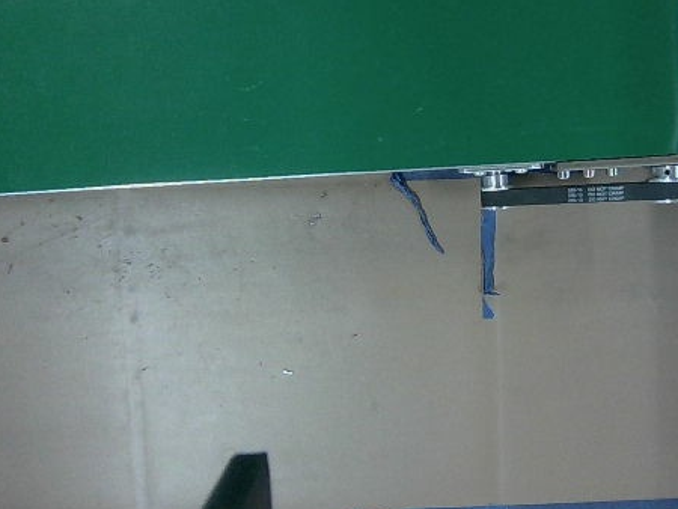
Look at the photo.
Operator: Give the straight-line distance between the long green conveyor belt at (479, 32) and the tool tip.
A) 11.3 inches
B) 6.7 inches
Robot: A
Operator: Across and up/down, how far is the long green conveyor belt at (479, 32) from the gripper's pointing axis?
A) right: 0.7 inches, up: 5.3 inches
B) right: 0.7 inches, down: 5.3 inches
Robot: A
